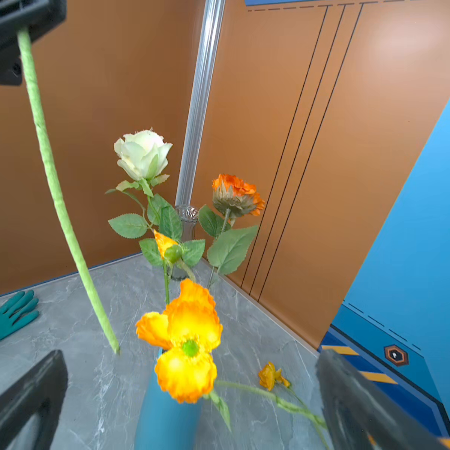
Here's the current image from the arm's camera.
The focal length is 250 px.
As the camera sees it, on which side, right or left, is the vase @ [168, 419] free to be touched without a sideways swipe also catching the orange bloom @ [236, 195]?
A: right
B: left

B: left

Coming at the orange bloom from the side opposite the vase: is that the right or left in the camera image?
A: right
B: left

A: right

